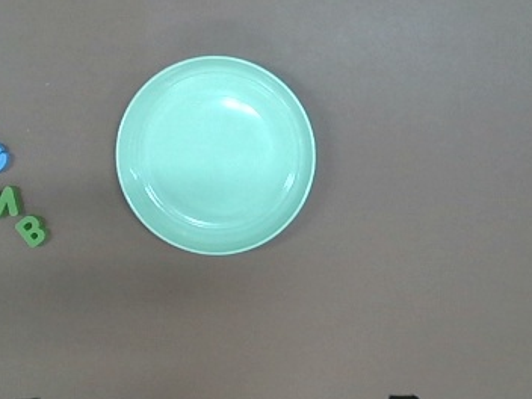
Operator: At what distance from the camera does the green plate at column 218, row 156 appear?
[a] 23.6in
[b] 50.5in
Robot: [a]
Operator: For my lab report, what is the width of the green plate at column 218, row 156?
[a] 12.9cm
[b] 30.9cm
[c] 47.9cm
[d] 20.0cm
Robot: [d]
